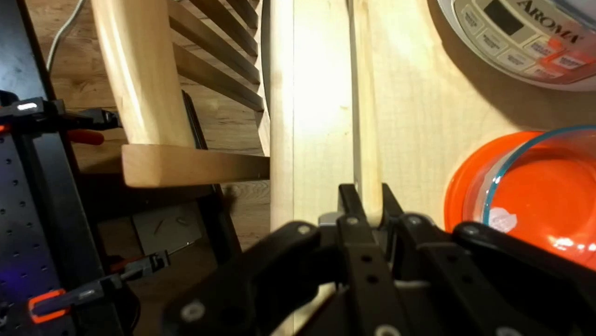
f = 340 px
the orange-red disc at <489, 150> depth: 0.337 metres.
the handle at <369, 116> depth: 0.166 metres.
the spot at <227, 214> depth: 1.156 metres.
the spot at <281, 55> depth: 0.358 metres.
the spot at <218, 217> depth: 1.098 metres.
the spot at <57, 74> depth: 1.320 metres.
